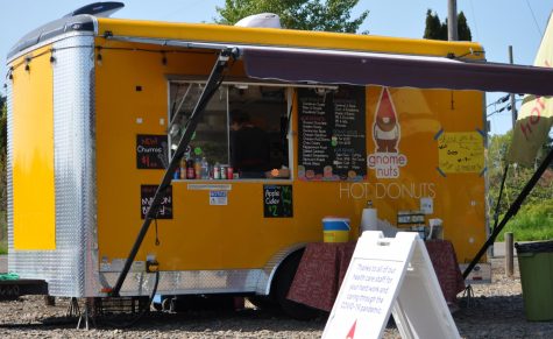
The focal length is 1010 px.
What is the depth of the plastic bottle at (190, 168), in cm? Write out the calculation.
Endpoints: (190, 158), (191, 179)
True size ≈ 19.7 cm
Size in pixels = √((191 - 190)² + (179 - 158)²) = 21 px
Distance = focal length × true size / size in pixels = 1010 × 19.7 / 21 = 947.5 cm
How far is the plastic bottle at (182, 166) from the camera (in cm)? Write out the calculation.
Endpoints: (182, 157), (183, 179)
True size ≈ 21.3 cm
Size in pixels = √((183 - 182)² + (179 - 157)²) = 22 px
Distance = focal length × true size / size in pixels = 1010 × 21.3 / 22 = 977.9 cm
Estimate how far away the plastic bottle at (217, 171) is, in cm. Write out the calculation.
Endpoints: (216, 162), (217, 179)
True size ≈ 17.0 cm
Size in pixels = √((217 - 216)² + (179 - 162)²) = 17 px
Distance = focal length × true size / size in pixels = 1010 × 17.0 / 17 = 1010.0 cm
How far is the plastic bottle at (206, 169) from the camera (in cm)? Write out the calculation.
Endpoints: (205, 156), (205, 179)
True size ≈ 21.8 cm
Size in pixels = 179 - 156 = 23 px
Distance = focal length × true size / size in pixels = 1010 × 21.8 / 23 = 957.3 cm
